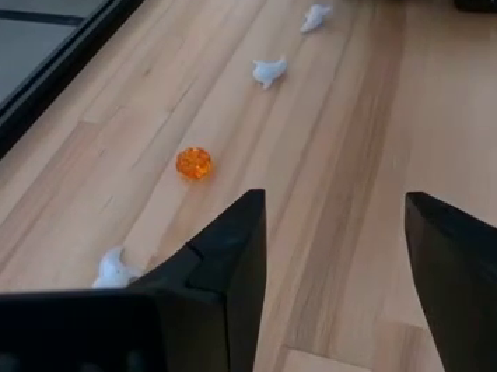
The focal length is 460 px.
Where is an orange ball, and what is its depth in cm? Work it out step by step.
Pixel: (193, 160)
Opposite edges: (177, 163), (212, 163)
Size in the image = 212 - 177 = 35 px
True size ~ 2.3 cm
Distance from the camera = focal length * true size / size in the image = 460 * 2.3 / 35 = 30.2 cm
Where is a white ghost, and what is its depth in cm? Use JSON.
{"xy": [122, 272], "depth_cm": 25.9}
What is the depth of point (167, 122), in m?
0.345
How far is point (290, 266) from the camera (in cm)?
25.7
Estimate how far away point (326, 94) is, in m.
0.347
